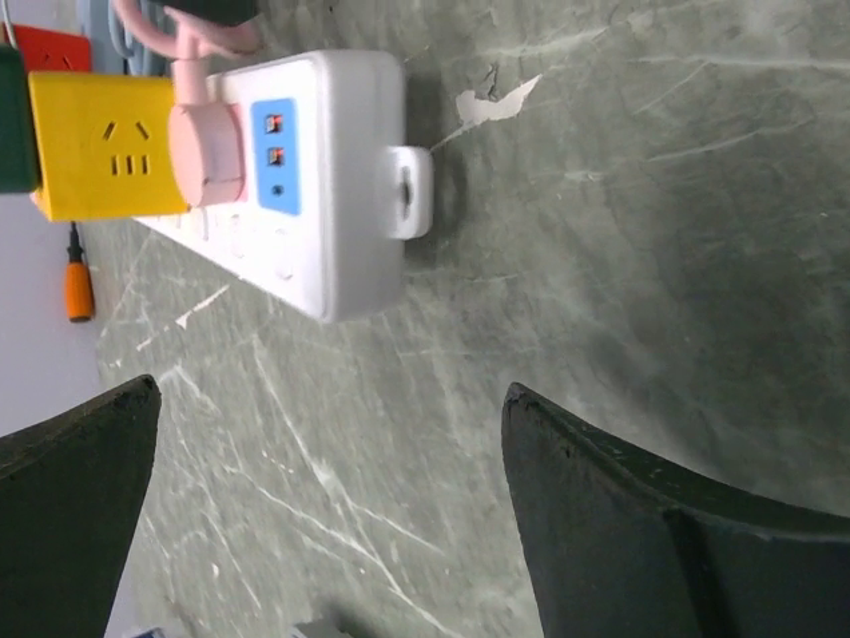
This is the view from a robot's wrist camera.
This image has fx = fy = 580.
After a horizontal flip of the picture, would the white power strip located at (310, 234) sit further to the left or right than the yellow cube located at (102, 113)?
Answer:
Left
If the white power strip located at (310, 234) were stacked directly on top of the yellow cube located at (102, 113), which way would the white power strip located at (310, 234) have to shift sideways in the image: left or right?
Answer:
Left
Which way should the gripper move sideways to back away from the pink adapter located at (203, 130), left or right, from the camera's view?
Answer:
Right
